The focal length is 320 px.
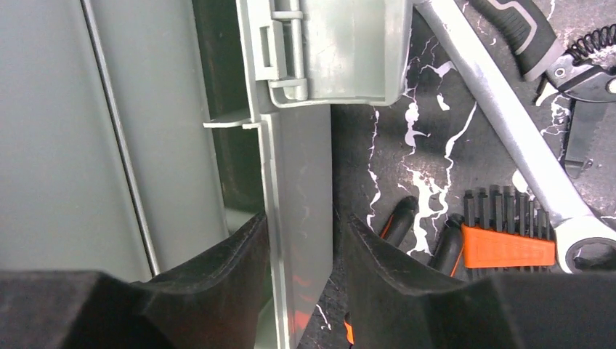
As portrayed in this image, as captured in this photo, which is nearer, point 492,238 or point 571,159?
point 571,159

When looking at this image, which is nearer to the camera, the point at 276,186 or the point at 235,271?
the point at 235,271

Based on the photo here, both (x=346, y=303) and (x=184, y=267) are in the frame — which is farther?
(x=346, y=303)

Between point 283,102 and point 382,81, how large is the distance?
0.038 metres

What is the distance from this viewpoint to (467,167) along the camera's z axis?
20.2cm

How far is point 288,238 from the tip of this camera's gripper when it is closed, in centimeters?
1.3

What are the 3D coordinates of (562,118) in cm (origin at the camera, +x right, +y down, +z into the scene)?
(14.0, -3.2, 17.2)

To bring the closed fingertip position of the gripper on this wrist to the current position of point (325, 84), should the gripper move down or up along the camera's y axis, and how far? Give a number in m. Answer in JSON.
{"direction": "up", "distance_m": 0.053}

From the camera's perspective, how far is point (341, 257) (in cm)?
26.8

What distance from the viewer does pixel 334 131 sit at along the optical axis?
0.765 feet

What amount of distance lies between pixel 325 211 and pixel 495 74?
0.127m

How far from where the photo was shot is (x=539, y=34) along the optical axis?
15.8 centimetres

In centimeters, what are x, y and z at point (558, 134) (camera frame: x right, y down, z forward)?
(14.1, -2.4, 17.5)

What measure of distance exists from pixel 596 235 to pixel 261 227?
0.611 feet

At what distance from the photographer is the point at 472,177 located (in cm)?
20.2

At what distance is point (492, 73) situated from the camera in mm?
174

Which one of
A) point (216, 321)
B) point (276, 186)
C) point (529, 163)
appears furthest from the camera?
point (529, 163)

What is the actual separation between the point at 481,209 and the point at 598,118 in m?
0.076

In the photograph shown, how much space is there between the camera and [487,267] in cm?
21.0

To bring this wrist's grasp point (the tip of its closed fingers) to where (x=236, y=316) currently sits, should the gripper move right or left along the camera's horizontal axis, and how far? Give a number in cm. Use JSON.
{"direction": "left", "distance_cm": 1.7}

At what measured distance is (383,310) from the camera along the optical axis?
0.066 m

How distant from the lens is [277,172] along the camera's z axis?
13.2 centimetres

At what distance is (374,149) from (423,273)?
156 millimetres

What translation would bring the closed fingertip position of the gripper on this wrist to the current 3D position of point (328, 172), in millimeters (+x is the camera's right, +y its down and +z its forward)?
(15, -22, 58)

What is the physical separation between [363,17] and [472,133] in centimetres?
12.6

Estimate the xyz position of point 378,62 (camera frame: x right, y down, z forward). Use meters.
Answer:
(0.023, -0.038, 0.105)

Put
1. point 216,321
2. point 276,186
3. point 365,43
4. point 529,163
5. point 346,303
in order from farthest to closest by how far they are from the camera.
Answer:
1. point 346,303
2. point 529,163
3. point 276,186
4. point 365,43
5. point 216,321
